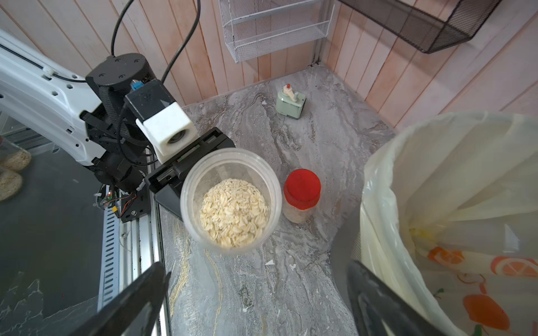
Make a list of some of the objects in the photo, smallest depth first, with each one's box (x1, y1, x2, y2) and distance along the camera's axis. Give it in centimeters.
- red-lidded jar: [282, 169, 321, 224], 34.9 cm
- small green box: [276, 90, 306, 119], 59.4 cm

